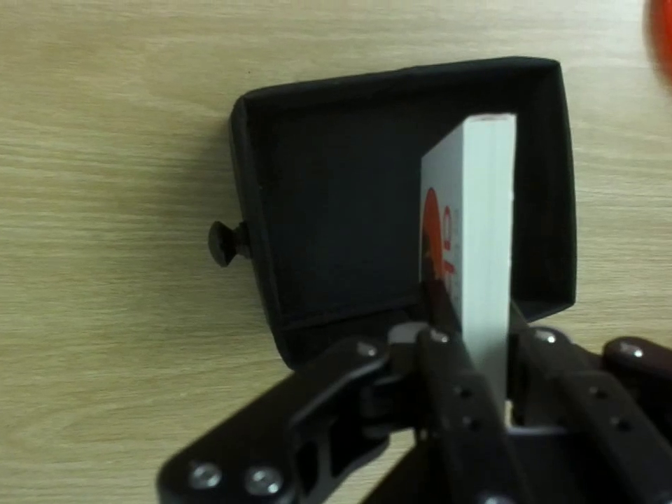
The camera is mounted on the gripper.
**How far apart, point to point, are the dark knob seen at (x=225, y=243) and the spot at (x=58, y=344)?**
roughly 0.109m

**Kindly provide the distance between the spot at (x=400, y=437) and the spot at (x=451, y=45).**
roughly 0.252m

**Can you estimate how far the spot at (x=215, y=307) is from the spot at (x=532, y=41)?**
roughly 0.253m

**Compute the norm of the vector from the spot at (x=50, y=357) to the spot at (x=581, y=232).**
roughly 0.337m

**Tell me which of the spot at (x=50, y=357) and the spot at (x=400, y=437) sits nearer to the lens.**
the spot at (x=50, y=357)

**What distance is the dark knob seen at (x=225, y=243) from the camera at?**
roughly 0.281m

